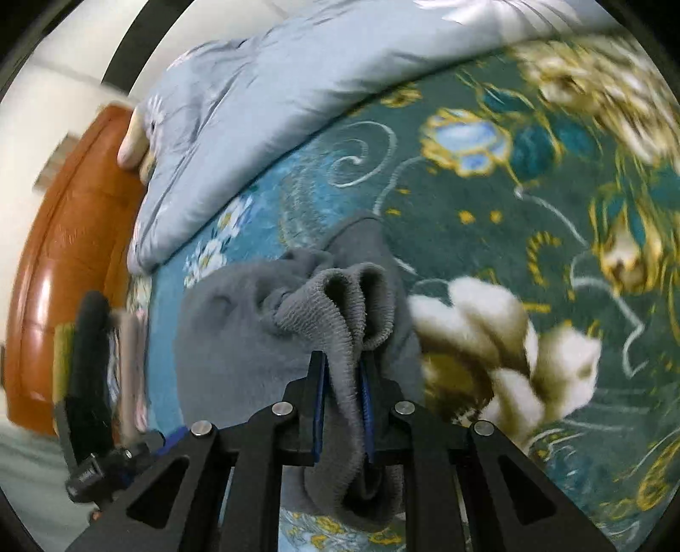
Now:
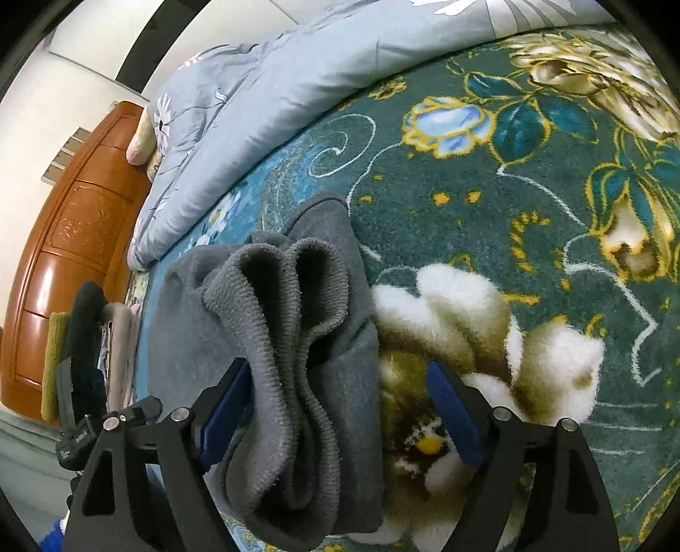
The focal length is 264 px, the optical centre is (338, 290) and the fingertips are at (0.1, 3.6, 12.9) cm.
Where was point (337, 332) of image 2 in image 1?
[387, 341]
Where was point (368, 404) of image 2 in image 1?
[417, 403]
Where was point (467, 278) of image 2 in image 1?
[493, 291]
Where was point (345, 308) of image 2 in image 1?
[392, 320]
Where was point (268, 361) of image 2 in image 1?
[350, 373]
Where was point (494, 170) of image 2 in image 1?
[511, 190]
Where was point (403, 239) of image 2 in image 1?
[433, 253]
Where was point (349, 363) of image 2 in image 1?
[399, 369]
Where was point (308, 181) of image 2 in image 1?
[329, 190]
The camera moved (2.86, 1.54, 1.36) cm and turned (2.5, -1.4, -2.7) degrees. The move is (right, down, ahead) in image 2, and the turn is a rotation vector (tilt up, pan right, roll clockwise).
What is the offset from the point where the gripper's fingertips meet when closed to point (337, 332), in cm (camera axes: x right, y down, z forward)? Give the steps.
Match in image 1: (387, 341)
Lens distortion: small
With the camera's turn undone = (387, 341) rotated by (-2.5, 1.4, 2.7) degrees = (391, 356)
Shift in x = 391 - 337 = 54 px
Pixels from centre = 391 - 338 = 53 px
Depth = (focal length * move right - pixels from centre * move ahead) / shift = (264 * 2.86 - 53 * 1.36) / 54 = (755.04 - 72.08) / 54 = 682.96 / 54 = 12.6 cm
Right of the camera = (x - centre x) * depth / focal length = (337 - 338) * 12.6 / 264 = 0.0 cm
Down from the camera = (y - centre y) * depth / focal length = (332 - 290) * 12.6 / 264 = 2.0 cm
Offset = (right, down, depth) - fingertips = (0.0, 2.0, 12.6) - (0.1, 3.6, 12.9) = (-0.1, -1.6, -0.3) cm
Between the fingers? maybe
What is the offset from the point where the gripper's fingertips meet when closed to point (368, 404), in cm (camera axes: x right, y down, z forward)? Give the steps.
Match in image 1: (417, 403)
Lens distortion: too large to triangulate
Depth by eye: about 11.1 cm
Right of the camera: about 1.3 cm
Down from the camera: about 5.2 cm
Offset = (right, down, depth) - fingertips = (1.3, 5.2, 11.1) - (0.1, 3.6, 12.9) = (1.2, 1.6, -1.8) cm
Between the fingers? maybe
